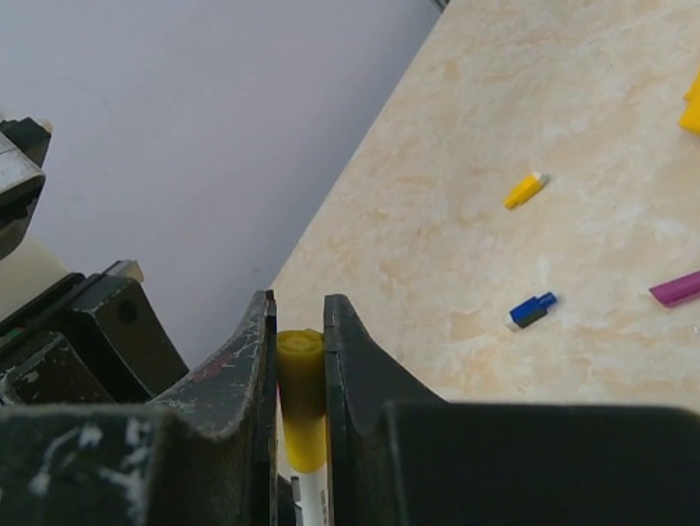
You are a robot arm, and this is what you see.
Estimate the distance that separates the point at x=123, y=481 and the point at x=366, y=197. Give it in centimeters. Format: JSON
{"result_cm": 63.9}

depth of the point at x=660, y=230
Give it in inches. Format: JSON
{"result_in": 14.9}

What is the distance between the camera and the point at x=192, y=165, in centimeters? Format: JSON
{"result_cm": 69.4}

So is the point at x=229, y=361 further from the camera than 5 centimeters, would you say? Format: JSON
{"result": true}

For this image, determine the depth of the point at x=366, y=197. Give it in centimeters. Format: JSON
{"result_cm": 66.4}

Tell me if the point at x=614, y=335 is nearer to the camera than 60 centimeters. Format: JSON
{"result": true}

